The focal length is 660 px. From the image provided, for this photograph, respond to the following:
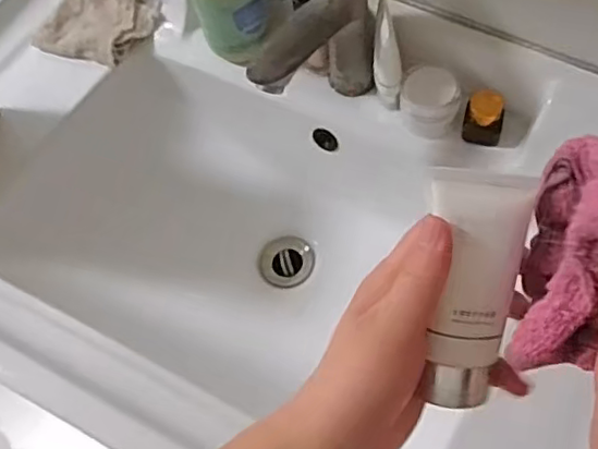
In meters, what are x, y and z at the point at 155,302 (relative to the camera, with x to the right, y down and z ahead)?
(-0.157, 0.088, 0.778)

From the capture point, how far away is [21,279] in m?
0.70

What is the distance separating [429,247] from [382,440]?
9.6cm

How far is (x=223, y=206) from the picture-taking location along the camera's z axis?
794mm

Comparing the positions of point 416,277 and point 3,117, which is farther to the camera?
point 3,117

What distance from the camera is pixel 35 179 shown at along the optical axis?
2.281ft

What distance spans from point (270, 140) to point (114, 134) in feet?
0.55

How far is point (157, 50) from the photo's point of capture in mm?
737

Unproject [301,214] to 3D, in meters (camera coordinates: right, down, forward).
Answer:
(0.007, -0.012, 0.804)

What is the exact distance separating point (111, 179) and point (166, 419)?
0.28 m

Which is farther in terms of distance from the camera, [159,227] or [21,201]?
[159,227]

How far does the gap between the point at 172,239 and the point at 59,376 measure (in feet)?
0.74

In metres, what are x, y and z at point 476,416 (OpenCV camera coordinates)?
(0.145, 0.155, 0.520)

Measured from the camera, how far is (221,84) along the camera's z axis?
2.475 ft

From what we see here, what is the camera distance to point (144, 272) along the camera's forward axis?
0.77 meters

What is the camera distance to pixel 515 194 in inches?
12.02

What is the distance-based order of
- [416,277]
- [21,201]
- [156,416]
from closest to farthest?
[416,277] → [156,416] → [21,201]

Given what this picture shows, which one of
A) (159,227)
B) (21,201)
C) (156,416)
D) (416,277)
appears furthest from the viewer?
(159,227)

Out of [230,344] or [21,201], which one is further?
[230,344]

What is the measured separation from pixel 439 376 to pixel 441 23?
1.229 feet

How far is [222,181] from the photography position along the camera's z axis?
78.9cm

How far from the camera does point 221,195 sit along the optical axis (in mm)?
792

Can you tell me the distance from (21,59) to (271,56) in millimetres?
345
